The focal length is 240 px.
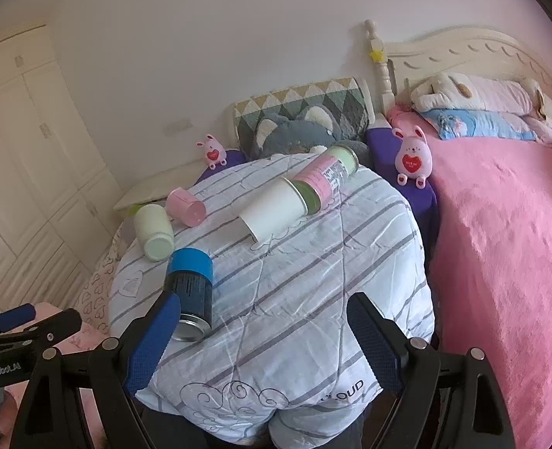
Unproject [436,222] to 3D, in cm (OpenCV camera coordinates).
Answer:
(45.4, -0.9, 56.7)

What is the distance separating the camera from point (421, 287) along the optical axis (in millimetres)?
267

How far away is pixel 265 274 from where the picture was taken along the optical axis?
0.308m

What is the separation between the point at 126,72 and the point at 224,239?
1.646 meters

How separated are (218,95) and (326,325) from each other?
4.572 ft

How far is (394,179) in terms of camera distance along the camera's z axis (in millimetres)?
626

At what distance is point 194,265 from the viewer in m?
0.287

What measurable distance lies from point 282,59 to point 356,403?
4.462ft

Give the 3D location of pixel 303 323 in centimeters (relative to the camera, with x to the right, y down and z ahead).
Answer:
(3.0, 10.3, 23.4)

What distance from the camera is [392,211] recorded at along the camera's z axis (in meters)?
0.330

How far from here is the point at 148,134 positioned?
1.502m

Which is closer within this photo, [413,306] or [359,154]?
[413,306]

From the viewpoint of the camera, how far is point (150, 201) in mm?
1376

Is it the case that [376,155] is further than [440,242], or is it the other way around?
[376,155]

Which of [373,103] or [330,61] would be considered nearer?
[330,61]

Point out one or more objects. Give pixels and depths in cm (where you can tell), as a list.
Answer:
- round table (305, 295): 26.2 cm
- pink cup (186, 208): 42.8 cm
- pale green cup (153, 232): 37.6 cm
- white paper cup (272, 208): 34.0 cm
- pink blanket (507, 257)

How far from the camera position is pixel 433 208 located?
0.552 meters

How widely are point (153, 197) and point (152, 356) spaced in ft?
4.943
